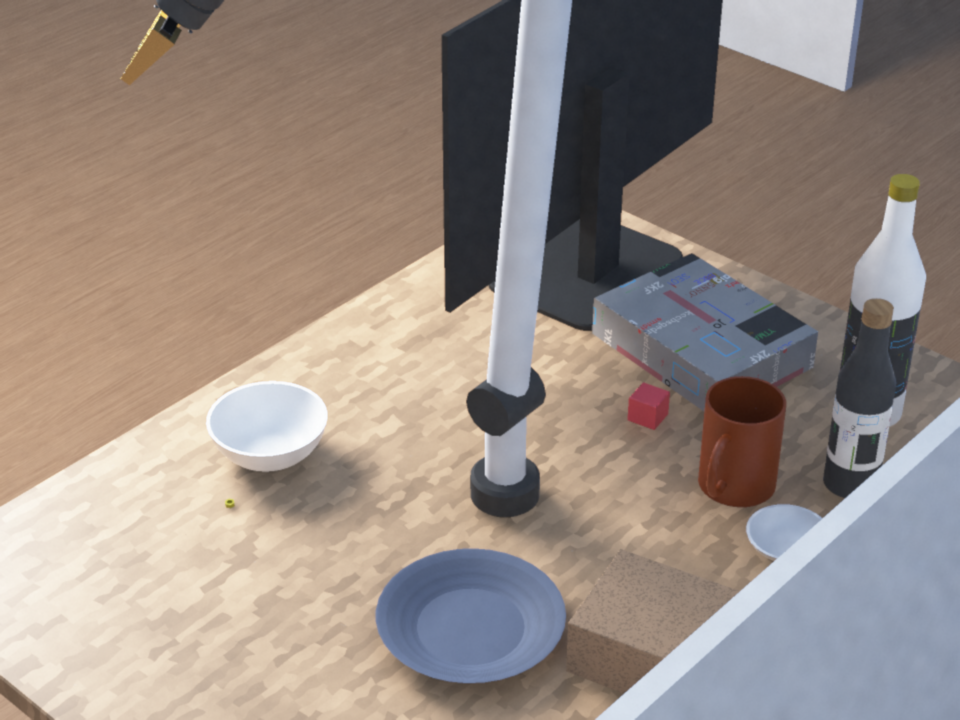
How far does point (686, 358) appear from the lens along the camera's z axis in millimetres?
2068

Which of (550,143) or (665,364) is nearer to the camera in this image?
(550,143)

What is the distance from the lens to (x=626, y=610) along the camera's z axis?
1724mm

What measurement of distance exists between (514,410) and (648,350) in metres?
0.322

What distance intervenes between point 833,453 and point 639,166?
0.533 meters

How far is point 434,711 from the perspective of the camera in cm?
170.9

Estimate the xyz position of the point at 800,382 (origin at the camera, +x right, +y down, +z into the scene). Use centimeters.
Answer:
(37.3, 2.6, 212.0)

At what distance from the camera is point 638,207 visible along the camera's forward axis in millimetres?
4092

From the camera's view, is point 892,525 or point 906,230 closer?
point 892,525

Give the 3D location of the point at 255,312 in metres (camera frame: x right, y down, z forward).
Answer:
(-0.463, -0.098, 3.760)

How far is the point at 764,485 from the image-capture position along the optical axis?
1.934m

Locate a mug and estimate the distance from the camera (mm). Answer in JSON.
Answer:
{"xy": [741, 448], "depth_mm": 1895}

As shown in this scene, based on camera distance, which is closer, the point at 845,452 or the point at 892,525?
the point at 892,525

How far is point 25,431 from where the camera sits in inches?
135.57

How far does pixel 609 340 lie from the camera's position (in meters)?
2.173

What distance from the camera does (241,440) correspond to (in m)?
2.024

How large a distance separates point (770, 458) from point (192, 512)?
614 mm

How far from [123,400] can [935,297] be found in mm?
1678
